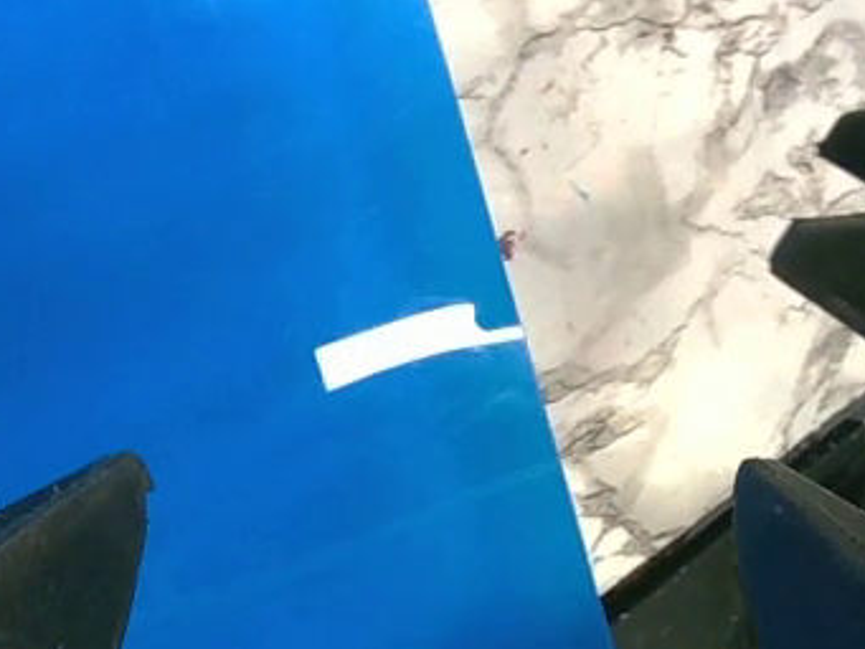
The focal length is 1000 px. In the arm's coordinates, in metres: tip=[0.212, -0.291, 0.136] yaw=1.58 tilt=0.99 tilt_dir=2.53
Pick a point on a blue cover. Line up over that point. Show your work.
Blue cover: at (64, 191)
Spot straight below the gripper: (121, 384)
Error right in the image ≈ -0.013 m
Error up in the image ≈ 0.046 m
Image right, in the arm's axes = (cos(yaw), sin(yaw)) = (cos(1.58), sin(1.58)) = (-0.009, 1.000)
Image up, in the arm's axes = (-sin(yaw), cos(yaw)) = (-1.000, -0.009)
Move = error right × image right + error up × image up = -0.013 × (-0.009, 1.000) + 0.046 × (-1.000, -0.009) = (-0.046, -0.013) m
Goal = tip + move = (0.212, -0.291) + (-0.046, -0.013) = (0.166, -0.304) m
Length of the move = √((-0.046)² + (-0.013)²) = 0.048 m
Already lined up (within 0.02 m)? 0.048 ≥ 0.02, so no
